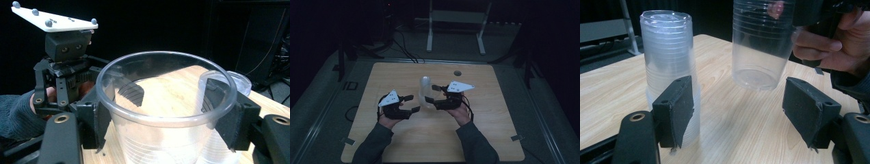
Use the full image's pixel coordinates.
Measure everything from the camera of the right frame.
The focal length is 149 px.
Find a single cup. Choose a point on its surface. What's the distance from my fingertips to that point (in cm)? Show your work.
Where the fingertips would meet: pixel (737, 91), depth ≈ 11.4 cm
Single cup: pixel (759, 51), depth ≈ 12.7 cm
Ahead = object depth - fingertip depth = 12.7 - 11.4 = 1.3 cm
Right of the fingertips ≈ 2.0 cm
Down from the fingertips ≈ -3.4 cm
Total distance = √(ahead² + right² + down²) = √(1.3² + 2.0² + (-3.4)²) = 4.2 cm
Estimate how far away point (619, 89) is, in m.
0.323
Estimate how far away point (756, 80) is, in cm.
14.1
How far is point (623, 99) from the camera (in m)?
0.299
